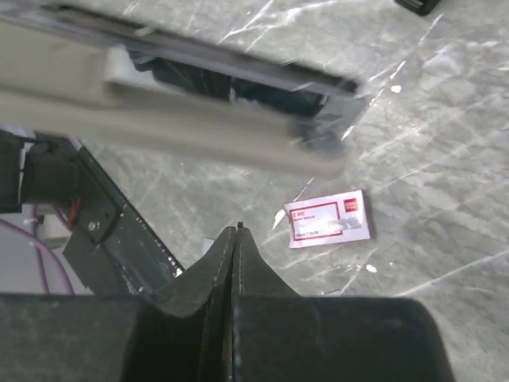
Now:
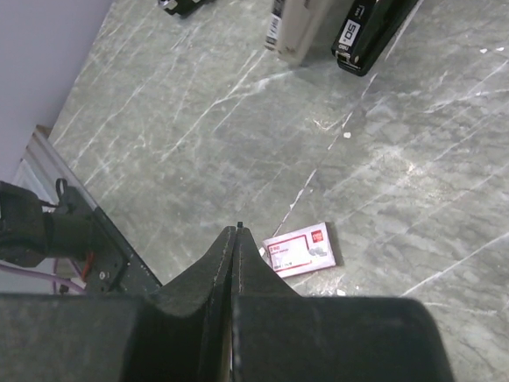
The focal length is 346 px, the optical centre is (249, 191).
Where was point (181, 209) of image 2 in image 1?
[185, 159]
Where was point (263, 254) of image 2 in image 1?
[281, 220]
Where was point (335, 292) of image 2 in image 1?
[364, 266]
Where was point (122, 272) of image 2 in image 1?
[114, 223]
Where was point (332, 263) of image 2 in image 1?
[366, 236]
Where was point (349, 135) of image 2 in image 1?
[398, 89]
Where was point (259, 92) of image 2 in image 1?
[287, 25]
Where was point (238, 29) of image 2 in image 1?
out of view
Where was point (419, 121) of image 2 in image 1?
[489, 79]
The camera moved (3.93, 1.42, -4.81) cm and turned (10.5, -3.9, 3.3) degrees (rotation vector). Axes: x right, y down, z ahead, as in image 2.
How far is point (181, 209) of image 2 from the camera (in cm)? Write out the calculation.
Same point in image 1: (185, 159)
Lens distortion: small
With the camera's turn undone = (185, 159) rotated by (-10.5, 3.9, -3.3) degrees = (209, 226)
Parallax in x = 209 - 181 = 28 px
Pixels from centre = 209 - 249 = -40 px
Depth = (focal length * move right - pixels from centre * move ahead) / parallax = (346 * 3.93 - (-40) * (-4.81)) / 28 = (1359.78 - 192.4) / 28 = 1167.38 / 28 = 41.7 cm
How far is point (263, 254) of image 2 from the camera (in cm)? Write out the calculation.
Same point in image 1: (281, 220)
Lens distortion: small
With the camera's turn undone = (281, 220) rotated by (-10.5, 3.9, -3.3) degrees = (310, 283)
Parallax in x = 310 - 263 = 47 px
Pixels from centre = 310 - 249 = 61 px
Depth = (focal length * move right - pixels from centre * move ahead) / parallax = (346 * 3.93 - 61 * (-4.81)) / 47 = (1359.78 - (-293.41)) / 47 = 1653.19 / 47 = 35.2 cm
